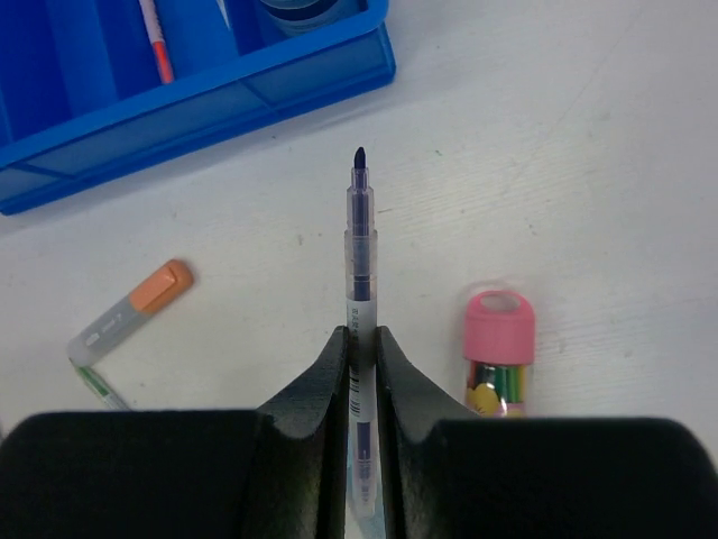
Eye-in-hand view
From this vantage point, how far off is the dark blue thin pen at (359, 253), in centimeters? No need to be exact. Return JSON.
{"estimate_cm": 13}
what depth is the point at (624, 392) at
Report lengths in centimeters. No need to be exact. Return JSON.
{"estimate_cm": 28}
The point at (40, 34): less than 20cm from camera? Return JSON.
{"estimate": false}
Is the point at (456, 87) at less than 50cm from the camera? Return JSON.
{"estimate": true}
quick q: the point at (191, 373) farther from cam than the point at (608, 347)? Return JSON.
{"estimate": true}
